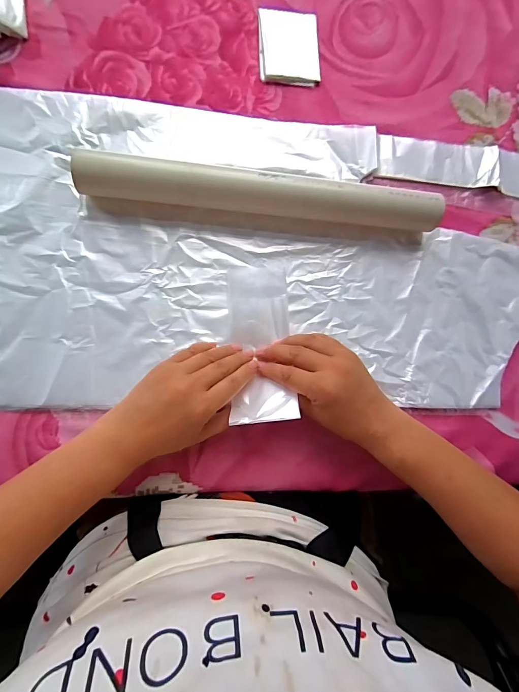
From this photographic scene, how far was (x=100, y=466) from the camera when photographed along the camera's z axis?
26.0cm

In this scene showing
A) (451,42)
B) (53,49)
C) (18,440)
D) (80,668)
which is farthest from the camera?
(451,42)

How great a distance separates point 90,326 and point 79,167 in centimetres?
14.2

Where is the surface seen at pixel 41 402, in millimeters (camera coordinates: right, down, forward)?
(-200, 52, 313)

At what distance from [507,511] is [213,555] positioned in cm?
23.8

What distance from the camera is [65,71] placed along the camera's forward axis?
34.0 centimetres

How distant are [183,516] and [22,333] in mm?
225

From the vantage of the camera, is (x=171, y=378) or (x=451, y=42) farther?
(x=451, y=42)

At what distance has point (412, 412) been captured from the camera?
363mm

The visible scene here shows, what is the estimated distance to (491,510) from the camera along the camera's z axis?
0.276 meters

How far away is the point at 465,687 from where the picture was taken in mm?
179

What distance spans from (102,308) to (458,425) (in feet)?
1.282

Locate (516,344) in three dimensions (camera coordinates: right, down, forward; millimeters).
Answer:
(289, -1, 383)

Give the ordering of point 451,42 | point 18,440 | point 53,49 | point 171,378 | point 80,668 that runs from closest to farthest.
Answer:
point 80,668
point 171,378
point 18,440
point 53,49
point 451,42

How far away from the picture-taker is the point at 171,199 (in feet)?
1.080

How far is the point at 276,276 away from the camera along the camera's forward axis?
1.157 feet

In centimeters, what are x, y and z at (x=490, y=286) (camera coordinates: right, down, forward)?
(25.9, -6.7, 38.2)

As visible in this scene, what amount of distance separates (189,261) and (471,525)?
1.139 ft

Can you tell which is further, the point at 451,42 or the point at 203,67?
the point at 451,42

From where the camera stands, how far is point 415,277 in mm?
373

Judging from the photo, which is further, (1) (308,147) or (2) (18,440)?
(1) (308,147)

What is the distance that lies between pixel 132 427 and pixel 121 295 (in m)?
0.134

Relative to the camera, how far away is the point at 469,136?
39.8 centimetres
